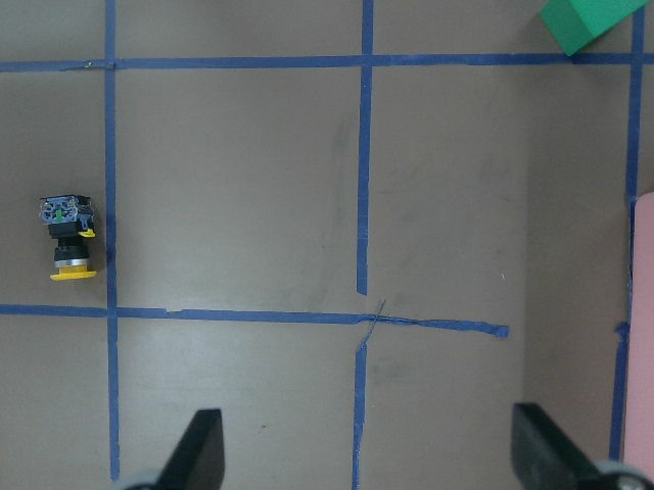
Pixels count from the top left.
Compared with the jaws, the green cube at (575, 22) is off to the right.
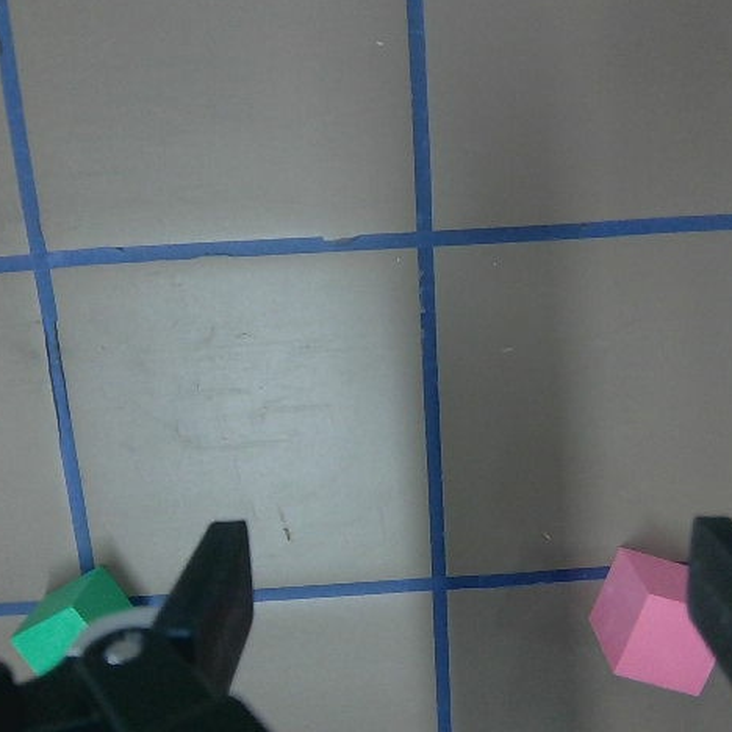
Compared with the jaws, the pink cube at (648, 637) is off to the right.
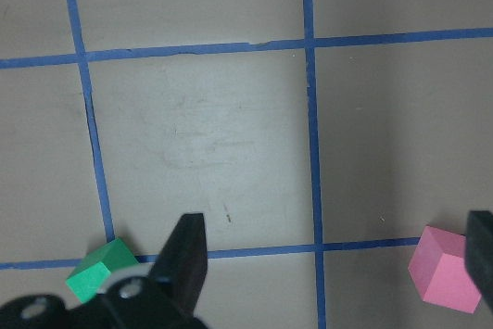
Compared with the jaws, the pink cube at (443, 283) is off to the right.
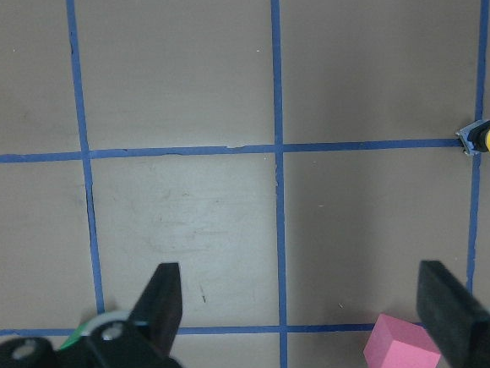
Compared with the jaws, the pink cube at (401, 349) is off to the right.
